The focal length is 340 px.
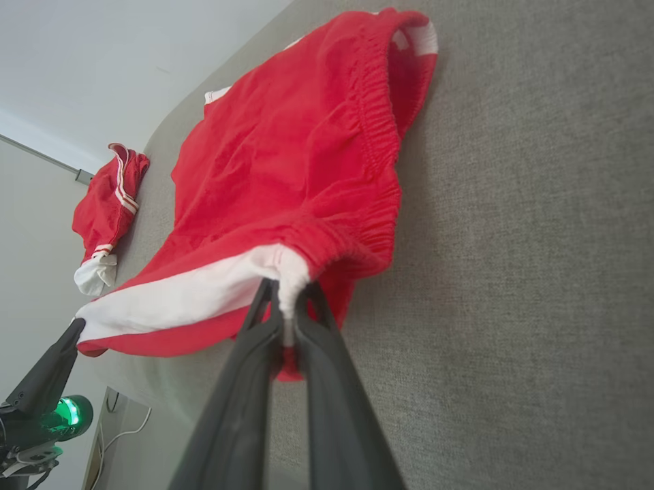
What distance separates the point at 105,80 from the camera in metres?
0.720

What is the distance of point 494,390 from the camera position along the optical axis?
0.098 meters

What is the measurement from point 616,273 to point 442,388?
59 millimetres

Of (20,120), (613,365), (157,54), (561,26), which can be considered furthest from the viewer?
(20,120)

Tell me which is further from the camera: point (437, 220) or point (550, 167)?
point (437, 220)

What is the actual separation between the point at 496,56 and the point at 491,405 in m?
0.116

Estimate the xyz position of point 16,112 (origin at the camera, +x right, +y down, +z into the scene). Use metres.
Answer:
(-0.819, -0.351, 0.790)

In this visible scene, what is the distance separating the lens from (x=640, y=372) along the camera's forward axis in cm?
7.9

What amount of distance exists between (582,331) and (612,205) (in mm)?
33

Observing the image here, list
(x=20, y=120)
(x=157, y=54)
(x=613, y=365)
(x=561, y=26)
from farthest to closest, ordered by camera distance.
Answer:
1. (x=20, y=120)
2. (x=157, y=54)
3. (x=561, y=26)
4. (x=613, y=365)

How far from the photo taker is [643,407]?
7.8 cm

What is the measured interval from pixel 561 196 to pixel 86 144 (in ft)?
3.902

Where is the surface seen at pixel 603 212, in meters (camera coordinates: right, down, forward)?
(0.071, -0.008, 0.089)

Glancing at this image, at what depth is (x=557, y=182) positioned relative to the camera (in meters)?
0.097

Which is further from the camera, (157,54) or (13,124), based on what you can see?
(13,124)

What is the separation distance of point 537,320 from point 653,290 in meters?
0.025

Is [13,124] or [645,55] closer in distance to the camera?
[645,55]

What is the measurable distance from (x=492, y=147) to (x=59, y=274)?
4.140 ft

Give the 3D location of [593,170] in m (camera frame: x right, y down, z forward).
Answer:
(0.071, -0.020, 0.092)

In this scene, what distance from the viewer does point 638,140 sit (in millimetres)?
87

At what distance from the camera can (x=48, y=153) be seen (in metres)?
0.929

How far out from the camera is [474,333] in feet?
0.340

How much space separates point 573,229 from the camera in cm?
9.2
